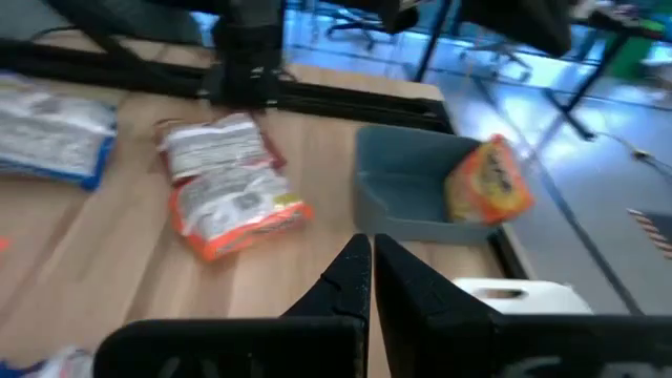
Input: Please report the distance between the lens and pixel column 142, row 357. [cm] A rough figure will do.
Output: 4
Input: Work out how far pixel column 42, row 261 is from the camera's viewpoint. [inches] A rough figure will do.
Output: 13
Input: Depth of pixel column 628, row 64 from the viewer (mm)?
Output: 3692
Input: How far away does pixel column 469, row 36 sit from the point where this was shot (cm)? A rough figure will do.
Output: 333
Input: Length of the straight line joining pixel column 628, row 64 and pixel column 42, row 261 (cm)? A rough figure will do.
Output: 501
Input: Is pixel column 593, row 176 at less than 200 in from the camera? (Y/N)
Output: Y
